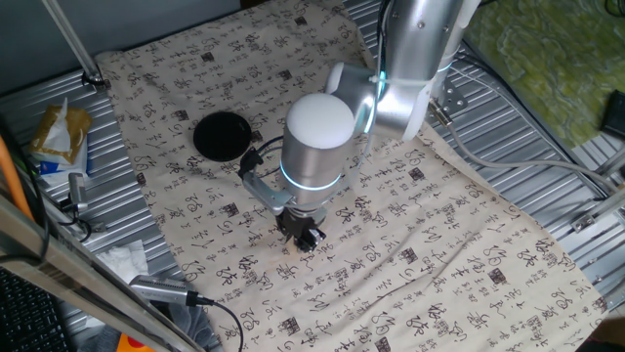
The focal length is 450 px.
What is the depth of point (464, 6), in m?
0.893
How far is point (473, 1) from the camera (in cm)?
87.9
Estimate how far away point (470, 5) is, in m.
0.887
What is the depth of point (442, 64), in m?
1.061
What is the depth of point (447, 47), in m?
1.011
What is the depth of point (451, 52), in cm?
103.5
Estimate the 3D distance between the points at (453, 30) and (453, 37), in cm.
2.3
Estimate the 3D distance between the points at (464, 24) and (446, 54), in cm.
8.3
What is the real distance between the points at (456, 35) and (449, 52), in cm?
5.1
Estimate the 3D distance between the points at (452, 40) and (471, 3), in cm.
11.9
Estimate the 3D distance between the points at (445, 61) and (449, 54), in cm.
2.1
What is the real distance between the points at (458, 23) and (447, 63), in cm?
13.1
